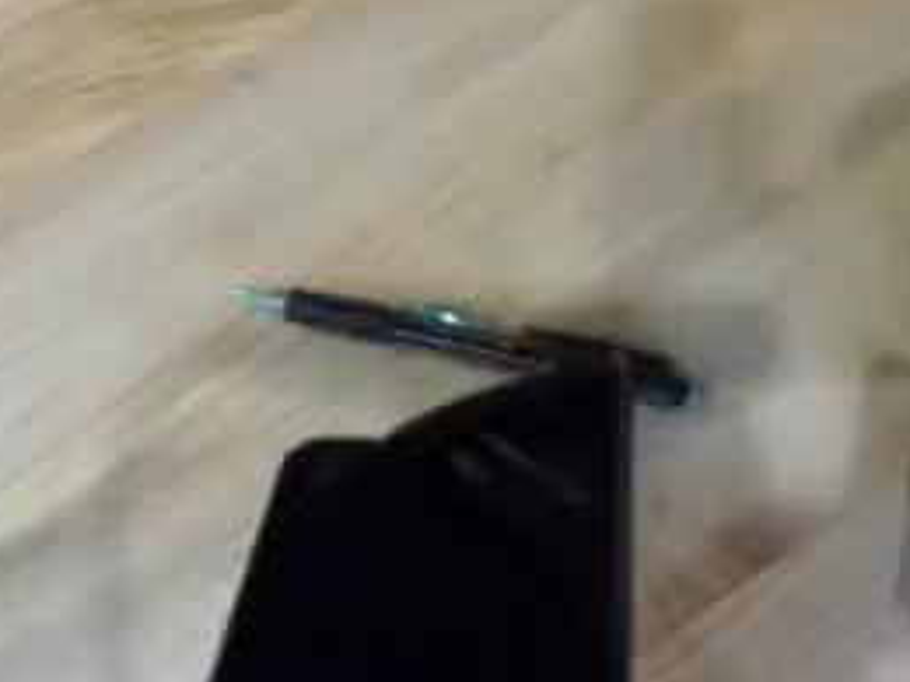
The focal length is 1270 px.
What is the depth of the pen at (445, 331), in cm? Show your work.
True size ≈ 13.8 cm
Edge pixels: (261, 290), (695, 387)
Apparent size = √((695 - 261)² + (387 - 290)²) = 445 px
Depth = focal length × true size / apparent size = 1270 × 13.8 / 445 = 39.4 cm
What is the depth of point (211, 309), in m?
0.398
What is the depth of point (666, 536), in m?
0.401
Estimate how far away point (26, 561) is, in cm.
38.2
